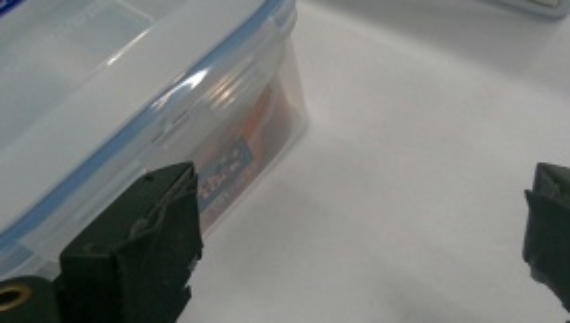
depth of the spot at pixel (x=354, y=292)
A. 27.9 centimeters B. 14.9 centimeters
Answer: B
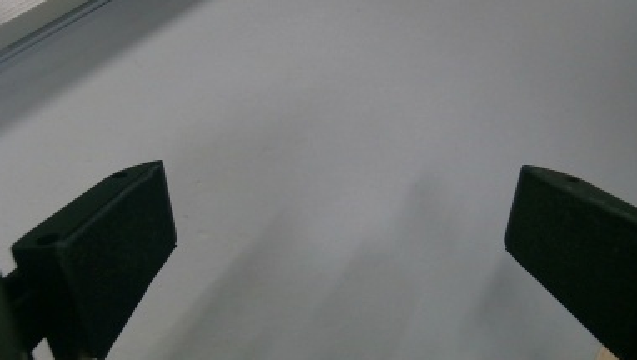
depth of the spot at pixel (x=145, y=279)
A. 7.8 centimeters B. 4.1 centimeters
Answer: A
